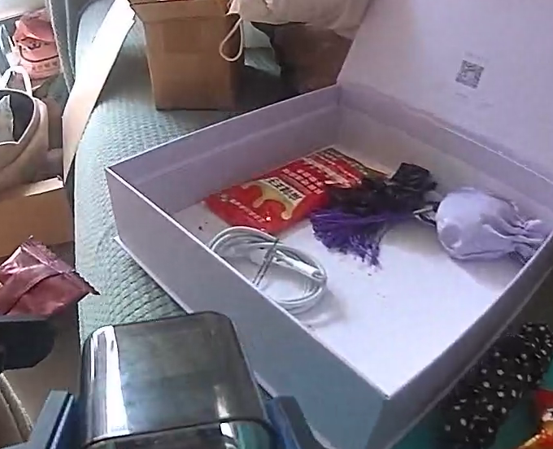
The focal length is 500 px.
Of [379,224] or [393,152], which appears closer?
[379,224]

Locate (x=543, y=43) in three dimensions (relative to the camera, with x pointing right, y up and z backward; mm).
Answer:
(197, 130, -306)

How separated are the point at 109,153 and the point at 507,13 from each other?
363 millimetres

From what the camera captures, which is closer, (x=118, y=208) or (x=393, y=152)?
(x=118, y=208)

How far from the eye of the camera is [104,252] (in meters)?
0.351

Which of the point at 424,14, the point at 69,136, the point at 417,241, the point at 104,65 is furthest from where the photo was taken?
the point at 69,136

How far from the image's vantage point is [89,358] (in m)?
0.116

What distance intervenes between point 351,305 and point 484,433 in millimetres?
108

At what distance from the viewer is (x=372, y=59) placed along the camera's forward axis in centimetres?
39.5

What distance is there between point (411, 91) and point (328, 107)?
7.5 centimetres

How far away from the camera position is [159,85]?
18.83 inches

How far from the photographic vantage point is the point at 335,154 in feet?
1.316

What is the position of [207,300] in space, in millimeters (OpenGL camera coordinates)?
(-35, -39, -250)

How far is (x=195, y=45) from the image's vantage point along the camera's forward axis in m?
0.451

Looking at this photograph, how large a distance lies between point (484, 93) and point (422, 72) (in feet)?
0.176

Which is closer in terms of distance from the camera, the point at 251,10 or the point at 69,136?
the point at 251,10

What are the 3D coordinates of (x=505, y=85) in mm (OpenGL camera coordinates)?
(167, 100, -324)

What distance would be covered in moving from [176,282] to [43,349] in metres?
0.129

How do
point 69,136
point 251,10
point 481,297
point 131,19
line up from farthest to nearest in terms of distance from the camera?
point 69,136 → point 131,19 → point 251,10 → point 481,297

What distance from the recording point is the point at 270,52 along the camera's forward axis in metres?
0.636

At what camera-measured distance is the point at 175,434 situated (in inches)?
3.72

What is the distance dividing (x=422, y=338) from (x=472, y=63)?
0.682 ft

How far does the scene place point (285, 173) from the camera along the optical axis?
0.375 meters
